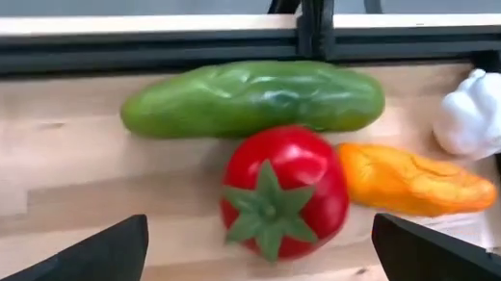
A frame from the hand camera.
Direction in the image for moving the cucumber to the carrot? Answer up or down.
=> Down.
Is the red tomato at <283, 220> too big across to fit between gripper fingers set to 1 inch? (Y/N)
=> Y.
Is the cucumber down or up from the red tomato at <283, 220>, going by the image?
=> Up.
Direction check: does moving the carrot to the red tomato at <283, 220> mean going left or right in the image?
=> Left.
